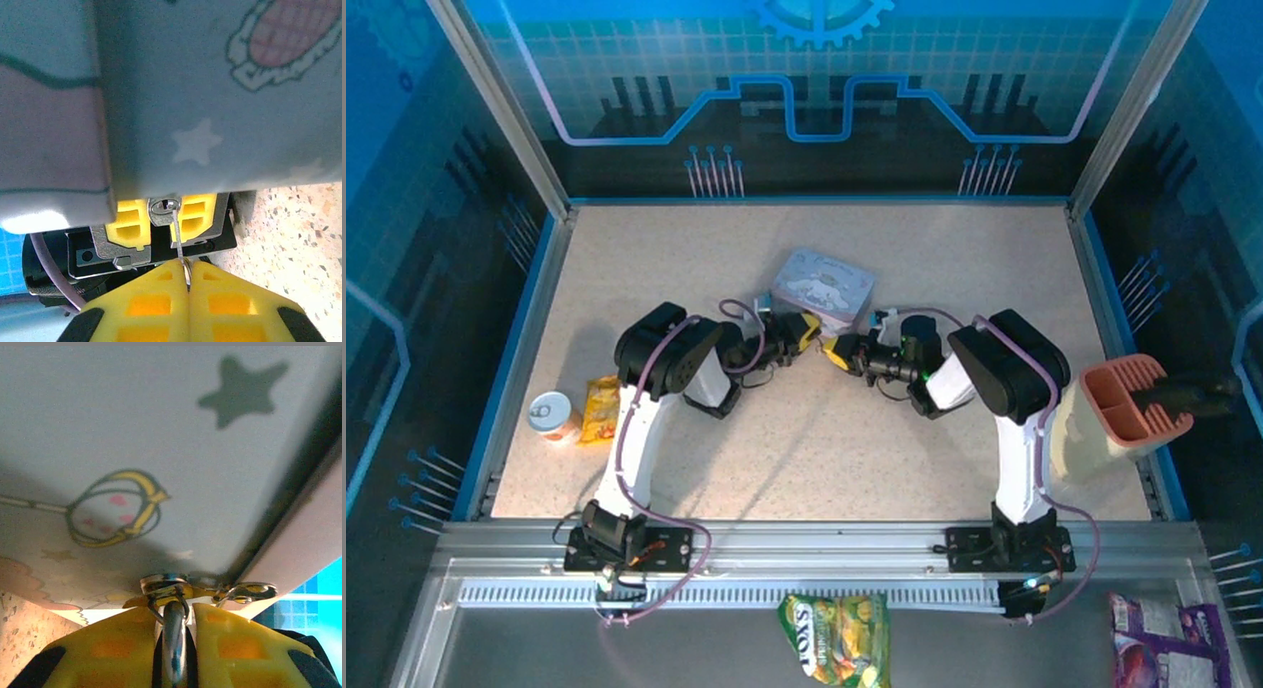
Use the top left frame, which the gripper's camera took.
<question>From this vantage point, how far off is the padlock near (163, 212), in centimetres? A rough figure will do.</question>
<answer>About 11 centimeters from the camera.</answer>
<question>Distance of the point at (266, 55) from the lens, in centimetres? A rough figure will do.</question>
<answer>The depth is 3 centimeters.</answer>
<question>distance from camera to the point at (99, 13), in centimetres? A rough figure will do.</question>
<answer>About 3 centimeters.</answer>
<question>Measure how far the point at (1, 274) and the padlock near (163, 212) are from each other. [centimetres] A rough figure will do.</question>
<answer>approx 73 centimeters</answer>
